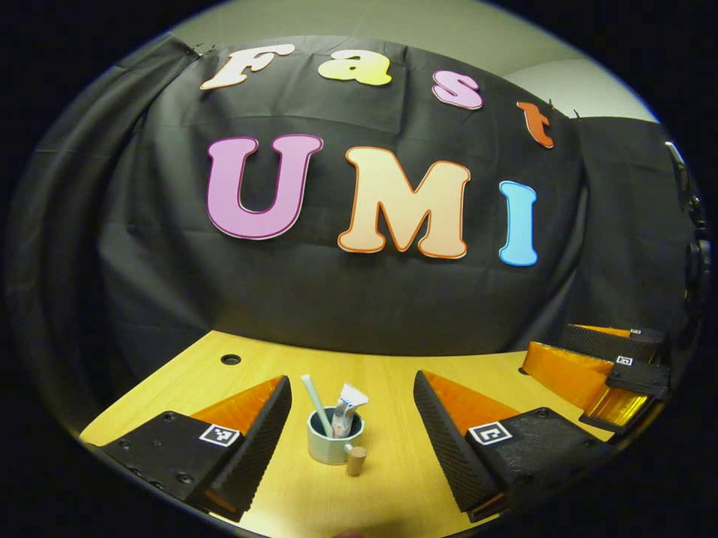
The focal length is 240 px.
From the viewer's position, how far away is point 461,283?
0.615 m

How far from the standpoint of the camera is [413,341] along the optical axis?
0.639 meters

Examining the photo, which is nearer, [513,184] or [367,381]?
[367,381]

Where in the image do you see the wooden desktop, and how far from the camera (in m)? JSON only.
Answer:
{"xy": [392, 381], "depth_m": 0.506}

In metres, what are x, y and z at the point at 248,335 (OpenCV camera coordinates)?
(-0.301, 0.207, 0.581)

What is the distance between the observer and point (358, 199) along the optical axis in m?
0.544

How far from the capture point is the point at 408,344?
64.1 centimetres

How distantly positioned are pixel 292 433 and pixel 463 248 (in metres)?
0.628

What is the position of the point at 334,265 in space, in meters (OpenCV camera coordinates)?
(-0.058, -0.009, 0.573)

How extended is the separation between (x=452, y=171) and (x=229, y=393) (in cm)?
80.1

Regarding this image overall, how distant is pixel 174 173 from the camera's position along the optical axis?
0.458 metres

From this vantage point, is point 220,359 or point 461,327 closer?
point 220,359

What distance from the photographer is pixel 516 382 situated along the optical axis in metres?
0.506

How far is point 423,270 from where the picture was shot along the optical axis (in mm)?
600

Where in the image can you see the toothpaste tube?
(345,408)

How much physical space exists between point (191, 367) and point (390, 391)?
46.0 centimetres

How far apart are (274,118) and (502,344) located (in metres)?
1.078

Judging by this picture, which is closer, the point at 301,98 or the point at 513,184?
the point at 301,98

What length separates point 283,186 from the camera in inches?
20.03

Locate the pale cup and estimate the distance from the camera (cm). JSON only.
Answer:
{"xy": [330, 447], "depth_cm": 22.5}
